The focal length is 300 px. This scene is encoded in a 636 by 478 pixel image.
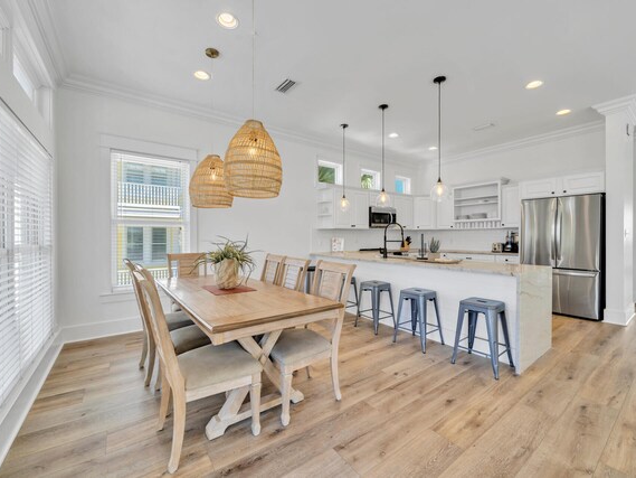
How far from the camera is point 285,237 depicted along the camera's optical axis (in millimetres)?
5182

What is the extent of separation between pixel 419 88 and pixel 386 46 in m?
1.00

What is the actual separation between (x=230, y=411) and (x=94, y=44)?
3.39 meters

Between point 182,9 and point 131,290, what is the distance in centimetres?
311

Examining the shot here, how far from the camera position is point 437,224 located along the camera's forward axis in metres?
6.66

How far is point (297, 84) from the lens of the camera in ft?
11.7

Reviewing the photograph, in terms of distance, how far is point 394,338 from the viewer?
11.4 feet

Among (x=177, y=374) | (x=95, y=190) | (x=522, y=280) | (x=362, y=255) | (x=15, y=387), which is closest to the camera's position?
(x=177, y=374)

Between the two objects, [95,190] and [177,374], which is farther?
[95,190]

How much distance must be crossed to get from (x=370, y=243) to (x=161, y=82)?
466 cm

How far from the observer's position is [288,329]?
254 cm

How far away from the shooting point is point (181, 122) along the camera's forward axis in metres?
4.15

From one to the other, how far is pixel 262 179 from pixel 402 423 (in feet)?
6.21

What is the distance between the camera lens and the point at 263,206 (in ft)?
16.0

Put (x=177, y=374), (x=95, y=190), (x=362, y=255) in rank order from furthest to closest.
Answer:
1. (x=362, y=255)
2. (x=95, y=190)
3. (x=177, y=374)

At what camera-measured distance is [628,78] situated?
333 centimetres

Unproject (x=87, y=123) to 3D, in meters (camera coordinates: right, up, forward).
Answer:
(-2.66, 1.33, 3.55)

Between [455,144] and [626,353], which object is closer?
[626,353]

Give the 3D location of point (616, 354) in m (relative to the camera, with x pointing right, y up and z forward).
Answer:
(3.05, -1.18, 3.05)

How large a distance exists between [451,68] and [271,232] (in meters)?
3.30

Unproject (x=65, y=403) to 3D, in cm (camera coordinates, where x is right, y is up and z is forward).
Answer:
(-185, -120, 226)

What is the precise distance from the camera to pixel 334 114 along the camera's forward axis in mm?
4422

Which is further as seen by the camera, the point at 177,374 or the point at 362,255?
the point at 362,255
